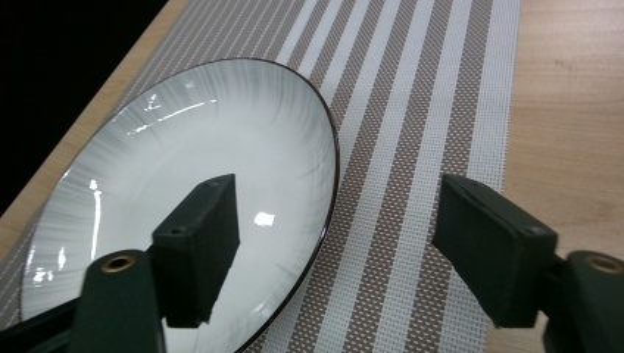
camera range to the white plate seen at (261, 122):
19 centimetres.
